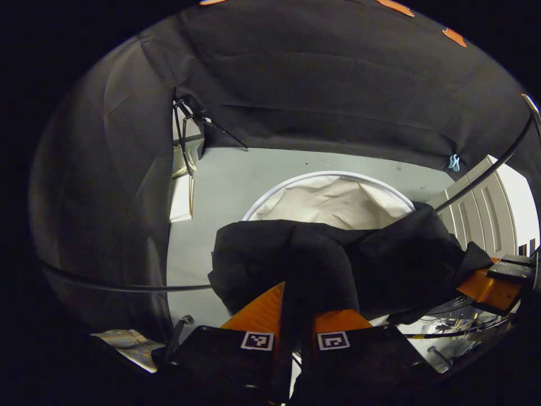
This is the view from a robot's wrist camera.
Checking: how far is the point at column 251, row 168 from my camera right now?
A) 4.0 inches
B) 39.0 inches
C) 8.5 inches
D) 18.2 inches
B
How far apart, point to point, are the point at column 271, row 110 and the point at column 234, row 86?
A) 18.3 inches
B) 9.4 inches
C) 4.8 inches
B
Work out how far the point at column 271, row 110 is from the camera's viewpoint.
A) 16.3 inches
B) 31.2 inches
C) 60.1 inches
B
